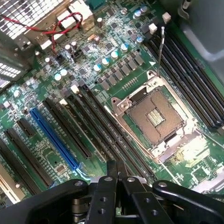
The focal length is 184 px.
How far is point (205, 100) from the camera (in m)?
0.226
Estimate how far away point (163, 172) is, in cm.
23.0
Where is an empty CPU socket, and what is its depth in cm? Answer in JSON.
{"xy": [157, 116], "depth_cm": 22.9}
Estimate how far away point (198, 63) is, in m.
0.223
